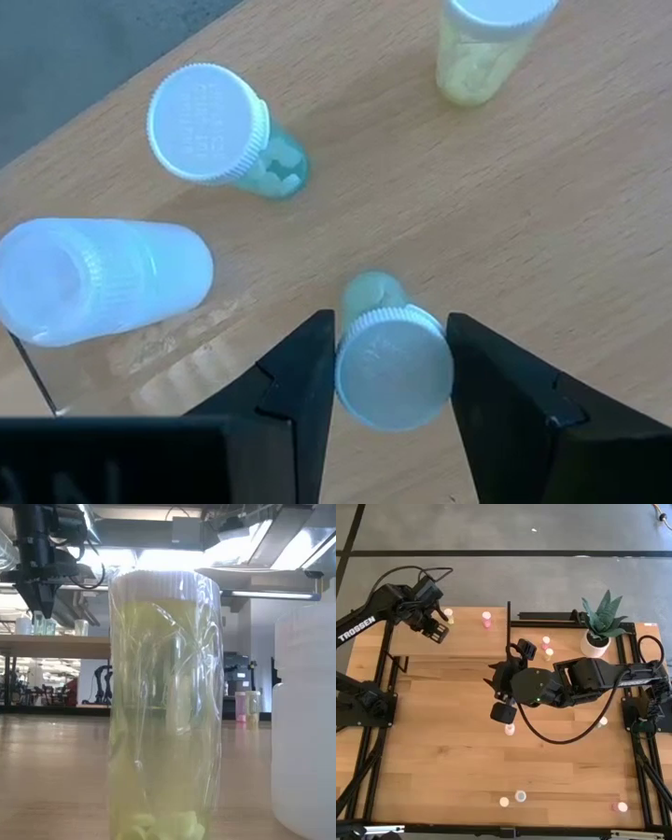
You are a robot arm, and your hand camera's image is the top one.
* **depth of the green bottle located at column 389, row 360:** 9.7 cm
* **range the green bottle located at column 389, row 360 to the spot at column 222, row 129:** 6.3 cm
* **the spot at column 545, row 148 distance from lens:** 14.7 cm
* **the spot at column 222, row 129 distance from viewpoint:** 10.2 cm
